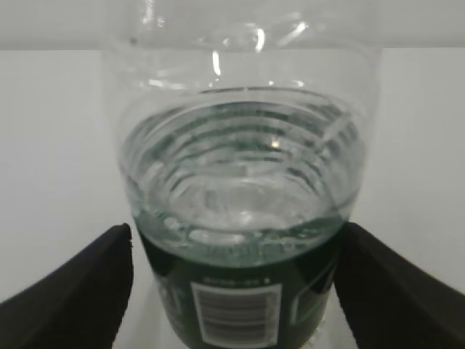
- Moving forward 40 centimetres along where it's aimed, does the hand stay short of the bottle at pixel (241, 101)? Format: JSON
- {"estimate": false}
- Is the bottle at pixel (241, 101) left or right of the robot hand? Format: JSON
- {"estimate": "right"}
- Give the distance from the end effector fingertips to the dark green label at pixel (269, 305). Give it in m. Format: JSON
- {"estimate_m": 0.039}
